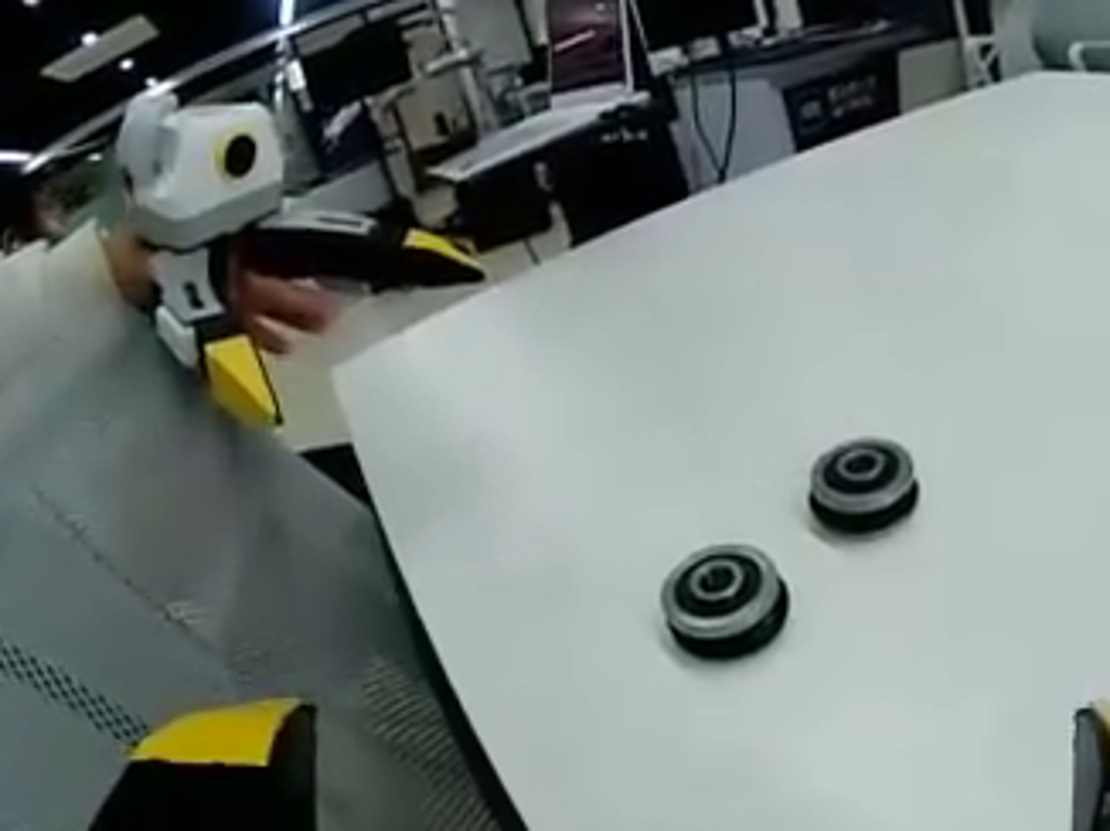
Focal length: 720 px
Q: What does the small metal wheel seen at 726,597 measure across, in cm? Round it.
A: Just about 4 cm.
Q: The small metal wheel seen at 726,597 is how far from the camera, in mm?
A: That's 236 mm.
